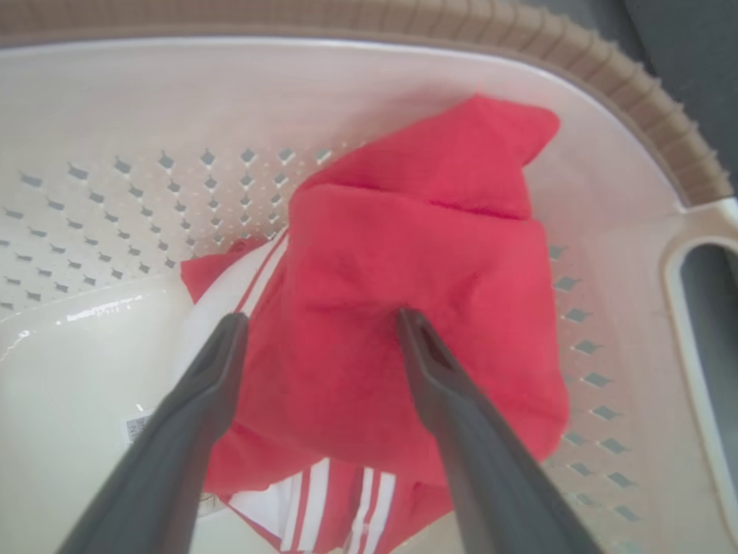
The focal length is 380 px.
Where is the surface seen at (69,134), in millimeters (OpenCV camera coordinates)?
(-75, -36, 85)

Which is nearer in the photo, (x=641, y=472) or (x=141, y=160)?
(x=141, y=160)

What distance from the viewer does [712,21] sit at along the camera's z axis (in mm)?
233

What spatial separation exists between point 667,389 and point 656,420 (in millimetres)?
11

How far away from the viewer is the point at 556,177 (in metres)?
0.124

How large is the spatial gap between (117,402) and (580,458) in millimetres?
212

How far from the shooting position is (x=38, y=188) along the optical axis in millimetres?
99

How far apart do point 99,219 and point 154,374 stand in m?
0.101

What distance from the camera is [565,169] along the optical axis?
0.120 meters

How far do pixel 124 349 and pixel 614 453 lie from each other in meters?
0.220

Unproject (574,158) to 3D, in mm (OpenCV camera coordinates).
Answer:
(60, -35, 116)

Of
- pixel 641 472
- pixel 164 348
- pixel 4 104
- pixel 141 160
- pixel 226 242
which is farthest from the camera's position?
pixel 164 348

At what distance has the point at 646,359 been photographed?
123 mm

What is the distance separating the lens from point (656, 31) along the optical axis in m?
0.267

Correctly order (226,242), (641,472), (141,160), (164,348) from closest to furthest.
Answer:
(141,160) < (641,472) < (226,242) < (164,348)

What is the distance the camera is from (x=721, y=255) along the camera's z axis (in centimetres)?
27.4

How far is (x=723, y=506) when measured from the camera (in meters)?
0.113

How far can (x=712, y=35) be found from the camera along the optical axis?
9.26 inches

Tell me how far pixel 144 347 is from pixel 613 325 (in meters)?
0.209

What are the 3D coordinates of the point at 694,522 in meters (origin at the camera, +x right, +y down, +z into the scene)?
(0.097, 0.073, 0.119)

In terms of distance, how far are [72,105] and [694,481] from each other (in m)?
0.196

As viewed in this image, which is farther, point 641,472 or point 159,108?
point 641,472

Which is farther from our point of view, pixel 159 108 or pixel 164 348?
pixel 164 348
